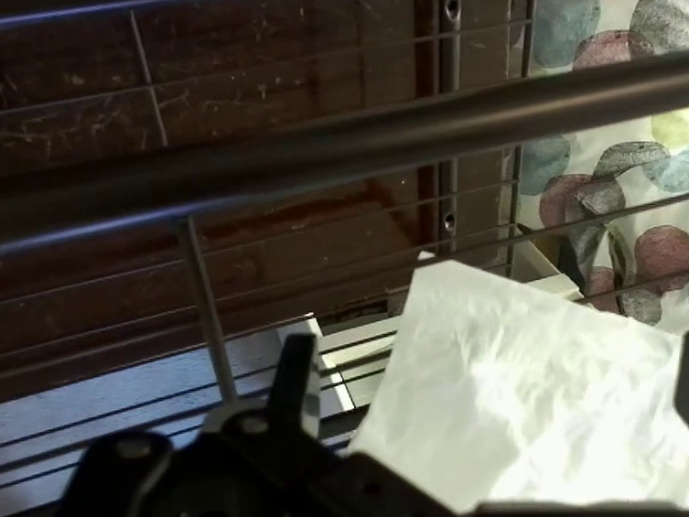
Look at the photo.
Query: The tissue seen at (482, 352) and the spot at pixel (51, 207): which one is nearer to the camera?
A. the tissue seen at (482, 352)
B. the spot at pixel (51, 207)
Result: B
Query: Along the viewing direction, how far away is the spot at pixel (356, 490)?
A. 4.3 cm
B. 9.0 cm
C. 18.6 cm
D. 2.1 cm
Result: B
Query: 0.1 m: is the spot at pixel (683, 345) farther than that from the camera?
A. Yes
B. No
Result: A
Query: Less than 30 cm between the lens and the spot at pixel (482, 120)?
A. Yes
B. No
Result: A
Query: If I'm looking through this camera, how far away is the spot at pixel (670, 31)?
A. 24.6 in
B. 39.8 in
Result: B
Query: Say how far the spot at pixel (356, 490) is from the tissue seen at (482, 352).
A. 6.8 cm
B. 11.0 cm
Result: B
